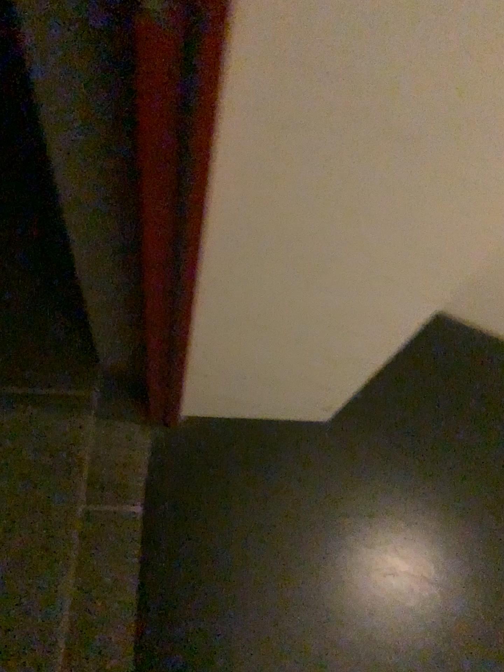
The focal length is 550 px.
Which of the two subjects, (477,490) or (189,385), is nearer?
(189,385)

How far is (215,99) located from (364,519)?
0.91m

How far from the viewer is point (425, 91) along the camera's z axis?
0.40 meters

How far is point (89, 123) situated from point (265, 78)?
0.78ft

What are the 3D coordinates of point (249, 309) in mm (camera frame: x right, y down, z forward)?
(-2, -25, 703)

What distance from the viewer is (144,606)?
975 millimetres

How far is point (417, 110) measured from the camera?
41 centimetres

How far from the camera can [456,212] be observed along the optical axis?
52 cm

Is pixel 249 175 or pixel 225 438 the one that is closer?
pixel 249 175

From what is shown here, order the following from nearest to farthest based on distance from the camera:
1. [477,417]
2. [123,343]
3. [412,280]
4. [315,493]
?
[412,280]
[123,343]
[315,493]
[477,417]

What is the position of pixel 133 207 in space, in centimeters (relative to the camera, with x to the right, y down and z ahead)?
(-13, -14, 61)

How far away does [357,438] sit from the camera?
116 centimetres

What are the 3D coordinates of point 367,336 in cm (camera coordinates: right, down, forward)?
(16, 1, 77)

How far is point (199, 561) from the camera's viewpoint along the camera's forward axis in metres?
1.02

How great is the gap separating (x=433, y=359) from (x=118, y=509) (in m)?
0.76

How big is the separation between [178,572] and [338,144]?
0.83 metres

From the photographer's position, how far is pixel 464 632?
1034 millimetres

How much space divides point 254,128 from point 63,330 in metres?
0.86

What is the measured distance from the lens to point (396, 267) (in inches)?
23.9

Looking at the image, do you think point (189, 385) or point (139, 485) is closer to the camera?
point (189, 385)

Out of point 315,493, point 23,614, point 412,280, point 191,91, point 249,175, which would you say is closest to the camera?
point 191,91

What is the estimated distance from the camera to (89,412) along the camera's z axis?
43.5 inches

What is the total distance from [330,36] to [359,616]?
99 centimetres
